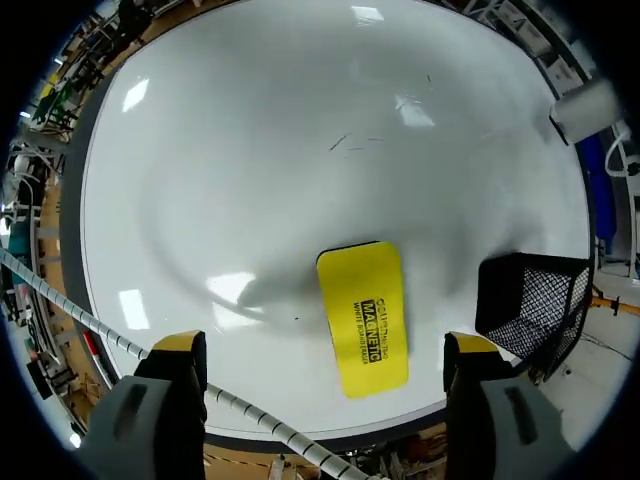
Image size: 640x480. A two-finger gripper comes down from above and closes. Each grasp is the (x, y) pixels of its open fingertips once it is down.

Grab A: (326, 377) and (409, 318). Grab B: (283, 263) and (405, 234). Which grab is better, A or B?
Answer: A

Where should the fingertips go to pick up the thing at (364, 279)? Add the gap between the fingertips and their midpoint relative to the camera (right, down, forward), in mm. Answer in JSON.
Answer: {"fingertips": [[314, 330], [408, 309]], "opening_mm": 70, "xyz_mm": [27, 54, 141]}

